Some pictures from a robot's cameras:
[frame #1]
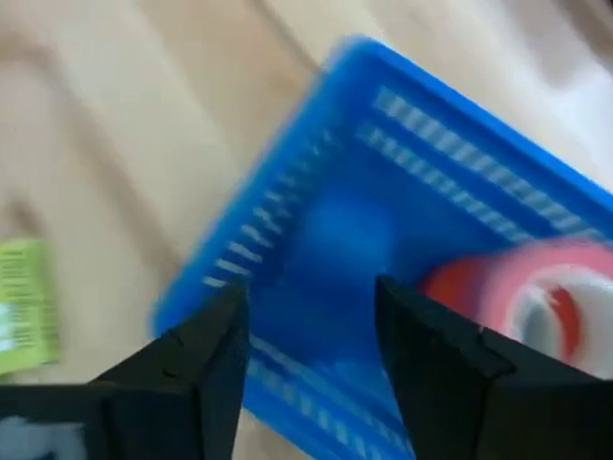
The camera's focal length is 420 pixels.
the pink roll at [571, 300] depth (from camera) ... 147 millimetres
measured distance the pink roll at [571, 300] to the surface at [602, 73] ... 122 millimetres
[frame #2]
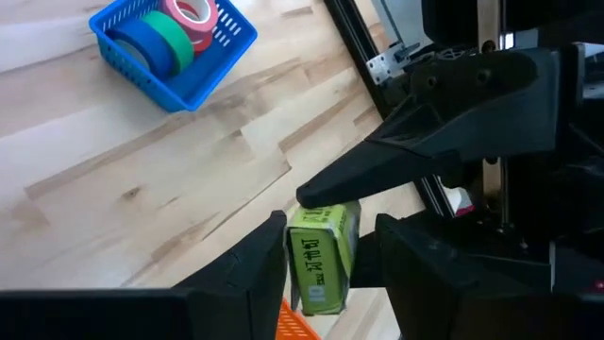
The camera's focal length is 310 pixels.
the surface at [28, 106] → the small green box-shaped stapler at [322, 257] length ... 319 millimetres
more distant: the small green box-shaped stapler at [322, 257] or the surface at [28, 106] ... the surface at [28, 106]
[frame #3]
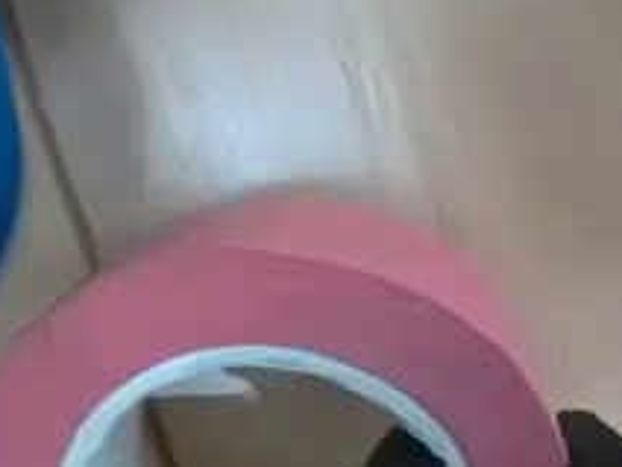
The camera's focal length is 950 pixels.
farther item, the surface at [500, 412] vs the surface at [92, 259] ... the surface at [92, 259]
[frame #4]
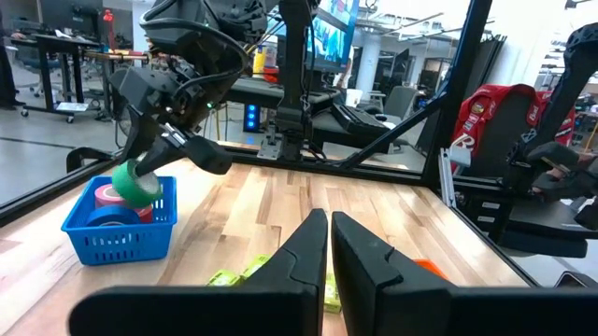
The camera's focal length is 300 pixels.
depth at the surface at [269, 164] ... 852 millimetres
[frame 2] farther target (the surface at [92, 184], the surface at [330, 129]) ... the surface at [330, 129]
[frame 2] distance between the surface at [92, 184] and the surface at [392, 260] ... 299 millimetres
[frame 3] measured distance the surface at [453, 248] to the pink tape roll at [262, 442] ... 37 millimetres
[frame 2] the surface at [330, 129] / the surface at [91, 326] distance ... 500 millimetres
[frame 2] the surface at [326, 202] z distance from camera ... 93 millimetres
